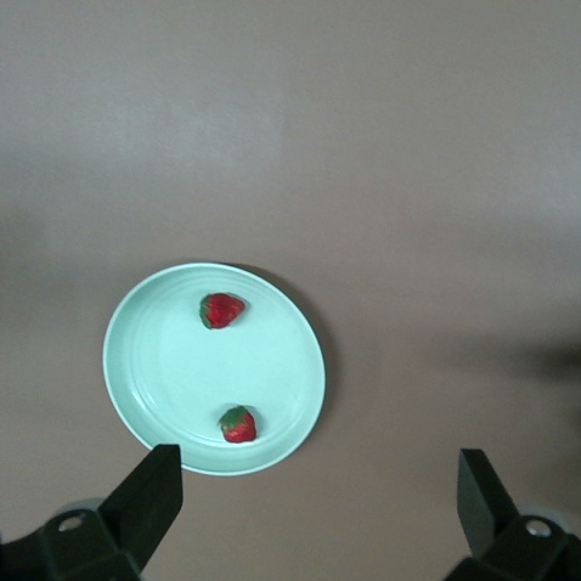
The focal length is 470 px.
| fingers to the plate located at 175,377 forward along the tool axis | 10.8 in |
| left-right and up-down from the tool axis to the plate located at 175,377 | left by 6.1 in, down by 1.5 in |
